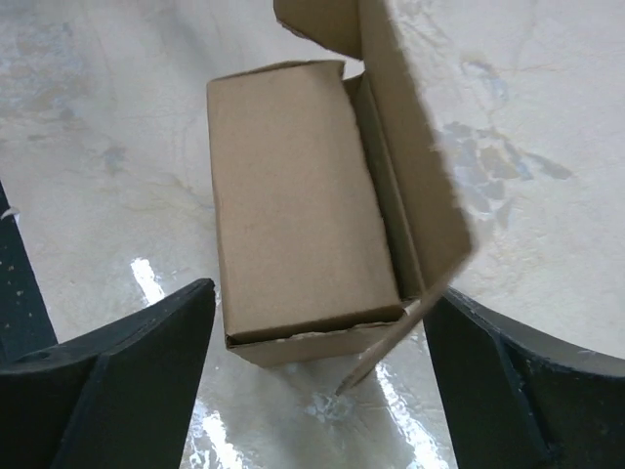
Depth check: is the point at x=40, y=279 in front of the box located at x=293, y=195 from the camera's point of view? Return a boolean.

False

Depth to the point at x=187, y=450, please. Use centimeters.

The depth is 19.7 cm.

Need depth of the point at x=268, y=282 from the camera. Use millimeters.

It's 126 mm away.

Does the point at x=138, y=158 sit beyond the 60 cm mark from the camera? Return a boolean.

False

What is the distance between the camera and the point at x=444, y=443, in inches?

7.9 in from the camera.

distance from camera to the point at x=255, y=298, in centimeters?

The point at x=255, y=298 sits about 12.4 cm away.

